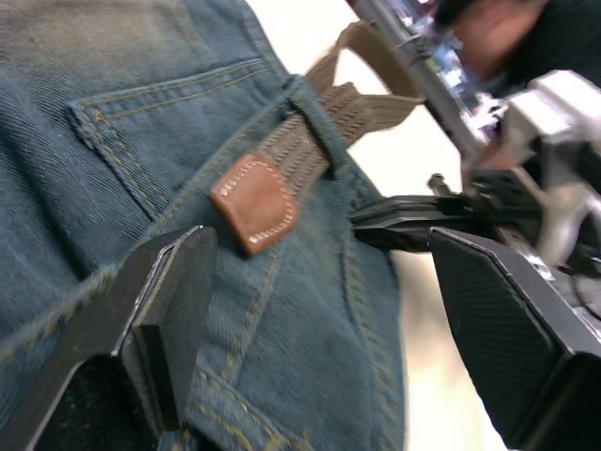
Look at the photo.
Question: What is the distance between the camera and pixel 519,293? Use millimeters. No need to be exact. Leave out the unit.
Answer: 63

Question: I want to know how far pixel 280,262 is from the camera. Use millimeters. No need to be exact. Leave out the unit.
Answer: 138

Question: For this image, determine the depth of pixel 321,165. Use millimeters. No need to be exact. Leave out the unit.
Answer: 186

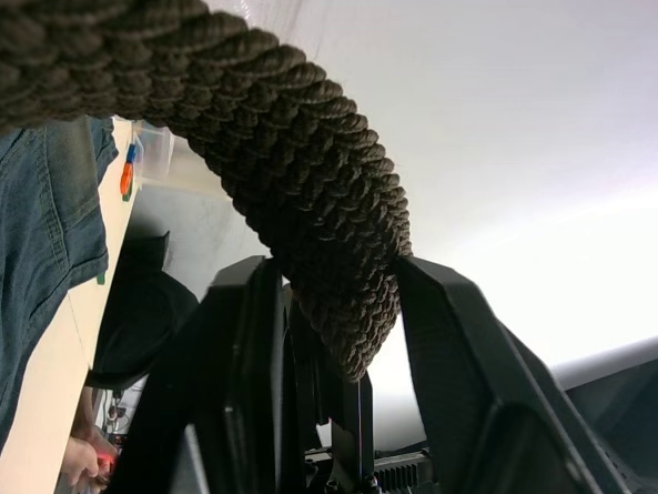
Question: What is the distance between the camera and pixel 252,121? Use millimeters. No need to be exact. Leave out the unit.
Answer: 77

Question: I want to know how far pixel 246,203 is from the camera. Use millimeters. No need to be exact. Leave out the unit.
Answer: 89

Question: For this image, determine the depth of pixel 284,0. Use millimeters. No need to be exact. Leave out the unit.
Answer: 604

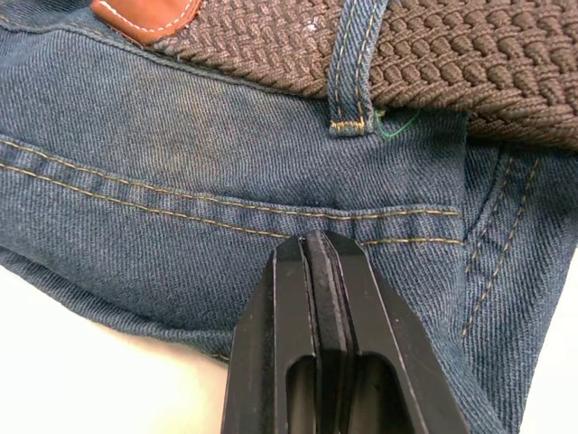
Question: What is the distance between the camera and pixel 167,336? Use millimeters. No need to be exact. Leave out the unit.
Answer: 99

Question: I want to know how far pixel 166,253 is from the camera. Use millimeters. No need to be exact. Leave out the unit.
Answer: 100

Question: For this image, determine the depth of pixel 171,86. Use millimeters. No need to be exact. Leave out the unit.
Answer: 116

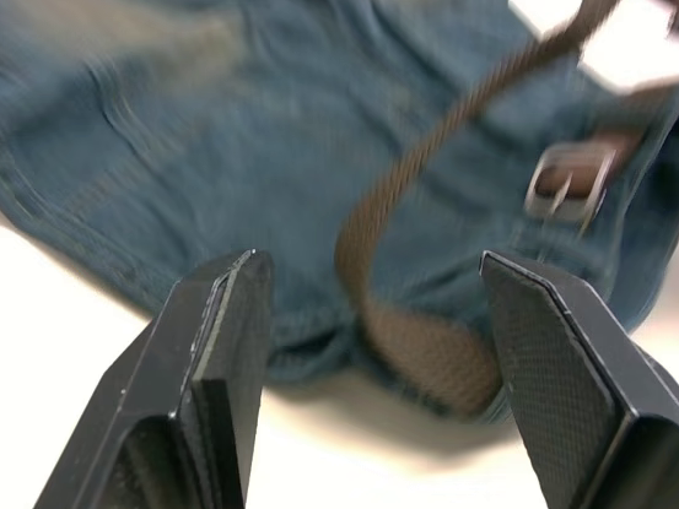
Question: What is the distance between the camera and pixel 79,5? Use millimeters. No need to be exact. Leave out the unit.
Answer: 303

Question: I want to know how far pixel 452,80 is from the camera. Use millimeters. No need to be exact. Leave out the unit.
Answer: 349

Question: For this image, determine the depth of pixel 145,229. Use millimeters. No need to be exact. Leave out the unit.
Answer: 216

